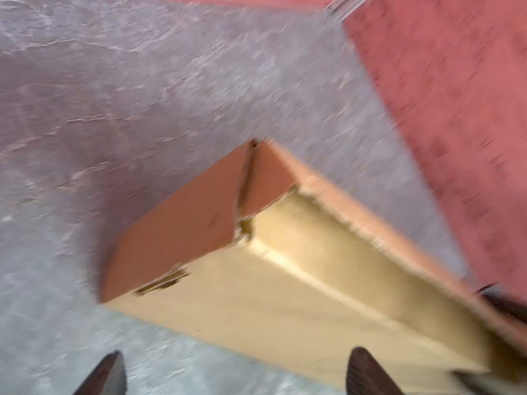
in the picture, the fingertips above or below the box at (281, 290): below
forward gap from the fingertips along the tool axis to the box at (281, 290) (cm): 7.0
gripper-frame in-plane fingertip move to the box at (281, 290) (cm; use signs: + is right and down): (+2.4, +4.2)
